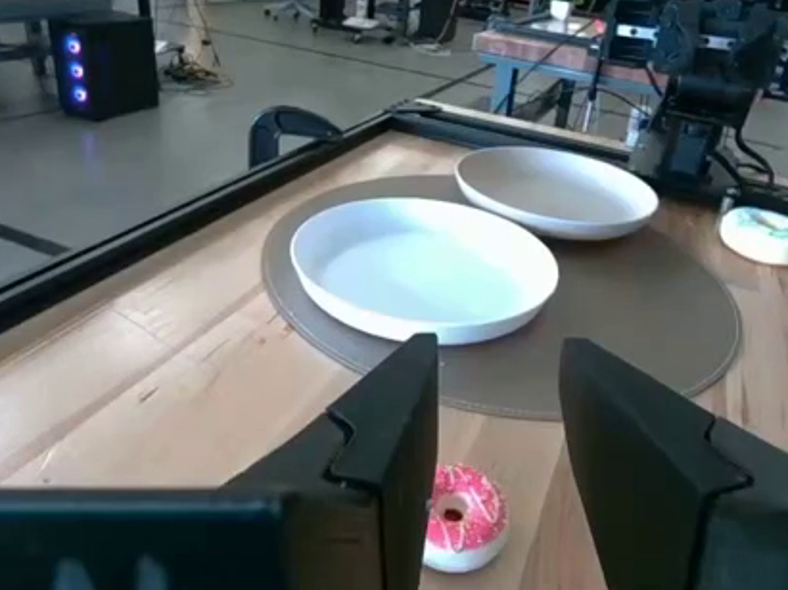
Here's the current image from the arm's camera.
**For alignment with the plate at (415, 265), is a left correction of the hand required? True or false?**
True

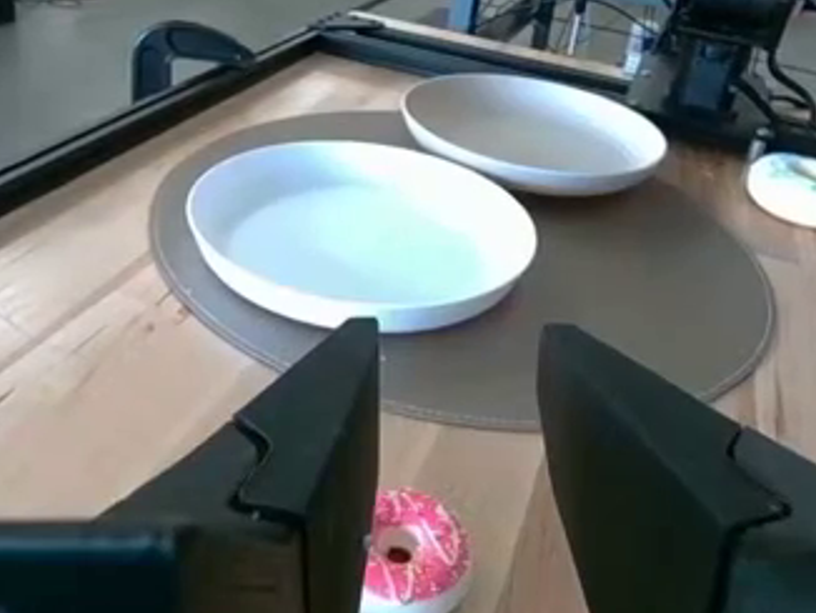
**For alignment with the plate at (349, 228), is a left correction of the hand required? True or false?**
True

